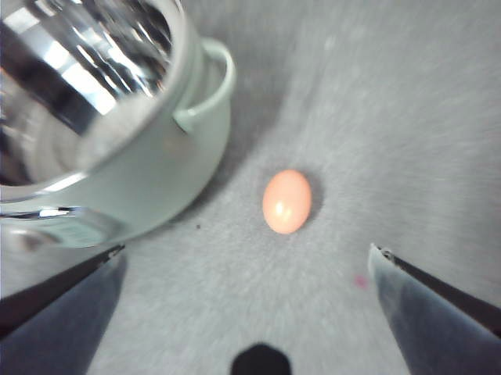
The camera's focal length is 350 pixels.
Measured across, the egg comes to 4.4 cm.
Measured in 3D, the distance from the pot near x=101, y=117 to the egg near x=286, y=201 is 24.2 cm.
